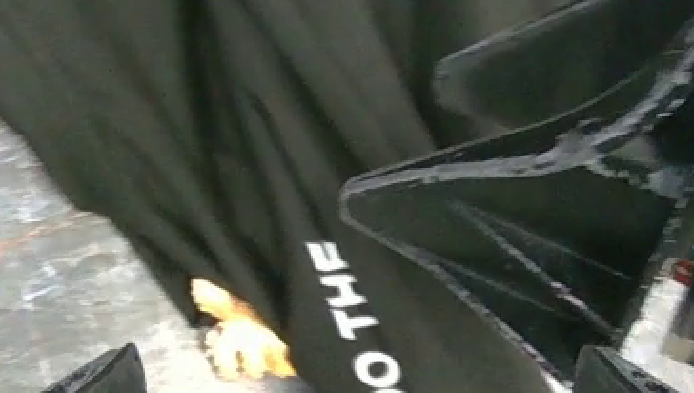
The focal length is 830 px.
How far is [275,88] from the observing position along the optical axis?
260 mm

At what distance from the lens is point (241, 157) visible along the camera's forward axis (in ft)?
0.866

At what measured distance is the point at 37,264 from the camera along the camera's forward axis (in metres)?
0.261

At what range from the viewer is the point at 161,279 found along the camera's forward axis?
27.5cm

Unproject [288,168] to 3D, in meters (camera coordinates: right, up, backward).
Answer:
(-0.018, 0.008, -0.258)

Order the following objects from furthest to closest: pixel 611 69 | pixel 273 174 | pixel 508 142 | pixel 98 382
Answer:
1. pixel 273 174
2. pixel 611 69
3. pixel 508 142
4. pixel 98 382

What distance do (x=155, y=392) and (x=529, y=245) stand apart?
5.85 inches

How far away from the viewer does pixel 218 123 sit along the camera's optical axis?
26.8 cm

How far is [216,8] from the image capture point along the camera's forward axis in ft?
0.883

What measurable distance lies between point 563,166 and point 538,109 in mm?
83

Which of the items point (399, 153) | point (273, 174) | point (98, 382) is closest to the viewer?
point (98, 382)

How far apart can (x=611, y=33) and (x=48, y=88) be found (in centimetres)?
16.7

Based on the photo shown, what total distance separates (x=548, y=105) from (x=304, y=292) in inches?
3.63

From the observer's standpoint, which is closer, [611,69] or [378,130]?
[611,69]

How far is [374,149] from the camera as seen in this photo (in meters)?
0.273

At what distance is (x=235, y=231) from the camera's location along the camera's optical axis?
266 millimetres

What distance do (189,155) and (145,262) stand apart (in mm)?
39

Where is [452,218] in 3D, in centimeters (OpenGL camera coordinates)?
(2.4, -0.5, -18.9)

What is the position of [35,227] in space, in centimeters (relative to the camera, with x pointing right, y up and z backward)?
(-9.8, -1.0, -26.2)

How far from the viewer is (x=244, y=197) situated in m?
0.265

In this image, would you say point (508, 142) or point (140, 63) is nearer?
point (508, 142)

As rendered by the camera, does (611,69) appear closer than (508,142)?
No

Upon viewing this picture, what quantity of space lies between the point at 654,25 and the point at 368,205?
3.24 inches
